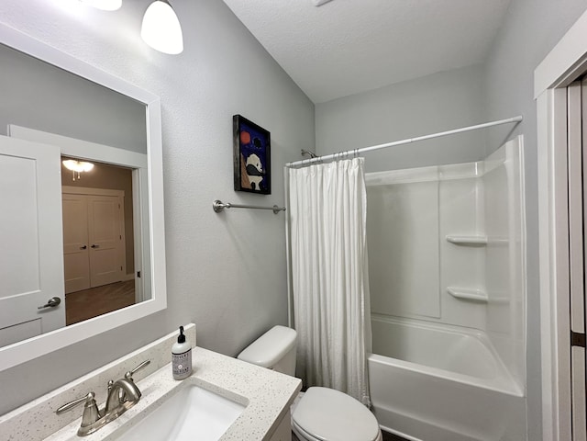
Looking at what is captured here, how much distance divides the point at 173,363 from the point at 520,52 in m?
2.06

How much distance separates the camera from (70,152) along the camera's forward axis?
0.67 m

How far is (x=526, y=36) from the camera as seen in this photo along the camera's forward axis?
1.03 meters

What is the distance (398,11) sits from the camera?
4.08 ft

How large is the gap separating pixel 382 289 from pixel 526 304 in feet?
3.44

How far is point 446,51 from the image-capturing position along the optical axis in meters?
1.59

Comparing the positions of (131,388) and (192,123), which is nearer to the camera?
(131,388)

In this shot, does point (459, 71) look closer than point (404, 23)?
No

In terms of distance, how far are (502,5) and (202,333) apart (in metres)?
2.32

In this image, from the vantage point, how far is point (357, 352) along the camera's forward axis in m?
1.43

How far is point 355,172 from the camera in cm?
145

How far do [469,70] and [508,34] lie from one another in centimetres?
57

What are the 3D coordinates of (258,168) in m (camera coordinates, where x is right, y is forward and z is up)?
(-0.22, 1.40, 0.33)

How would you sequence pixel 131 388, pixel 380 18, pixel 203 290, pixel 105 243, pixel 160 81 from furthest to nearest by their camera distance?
pixel 380 18
pixel 203 290
pixel 160 81
pixel 105 243
pixel 131 388

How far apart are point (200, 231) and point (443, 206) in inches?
73.3

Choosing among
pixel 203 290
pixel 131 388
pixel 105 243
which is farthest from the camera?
pixel 203 290

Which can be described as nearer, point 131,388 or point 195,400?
point 131,388

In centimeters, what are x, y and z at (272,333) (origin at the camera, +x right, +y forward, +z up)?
(-13, 140, -71)

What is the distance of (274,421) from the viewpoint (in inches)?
24.2

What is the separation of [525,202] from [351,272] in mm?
942

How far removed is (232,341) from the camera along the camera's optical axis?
1220 mm

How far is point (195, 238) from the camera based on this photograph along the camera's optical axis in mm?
1035

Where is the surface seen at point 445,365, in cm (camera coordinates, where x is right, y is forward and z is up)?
(121, 177, -116)
